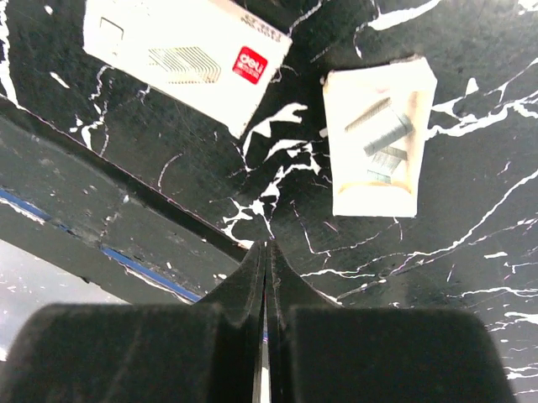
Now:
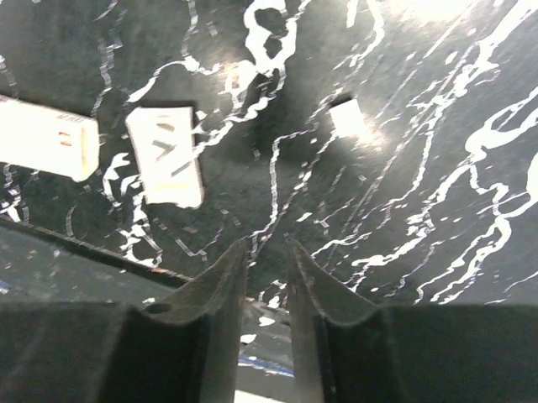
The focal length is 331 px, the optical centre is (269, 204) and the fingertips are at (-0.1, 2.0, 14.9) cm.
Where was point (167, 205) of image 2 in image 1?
[320, 191]
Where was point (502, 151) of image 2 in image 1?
out of view
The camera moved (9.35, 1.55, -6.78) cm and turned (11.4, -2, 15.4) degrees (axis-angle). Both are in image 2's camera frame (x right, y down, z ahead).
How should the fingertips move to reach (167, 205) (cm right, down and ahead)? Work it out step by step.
In image 1: (320, 191)
Lens distortion: small
Without the rotation = (320, 191) rotated by (-11.4, 2, -15.4) degrees = (336, 242)
Disparity in x = 336 - 167 = 169 px
Pixels from centre = 336 - 269 = 67 px
Depth = (focal length * move right - pixels from centre * move ahead) / disparity = (331 * 9.35 - 67 * (-6.78)) / 169 = (3094.85 - (-454.26)) / 169 = 3549.11 / 169 = 21.0 cm
Right of the camera = (x - centre x) * depth / focal length = (167 - 269) * 21.0 / 331 = -6.5 cm
Down from the camera = (y - centre y) * depth / focal length = (205 - 204) * 21.0 / 331 = 0.1 cm
From the fingertips = (right, down, depth) - fingertips = (-6.5, 0.1, 21.0) - (-0.1, 2.0, 14.9) = (-6.4, -1.9, 6.1) cm
Between the fingers? no
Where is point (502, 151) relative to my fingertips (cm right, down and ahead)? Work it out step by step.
In image 1: out of view, so can't triangulate
Estimated depth ≈ 17.8 cm
Right of the camera ≈ 12.7 cm
Down from the camera ≈ -2.9 cm
From the fingertips = (right, down, depth) - fingertips = (12.7, -2.9, 17.8) - (-0.1, 2.0, 14.9) = (12.8, -4.9, 2.9) cm
Between the fingers? no
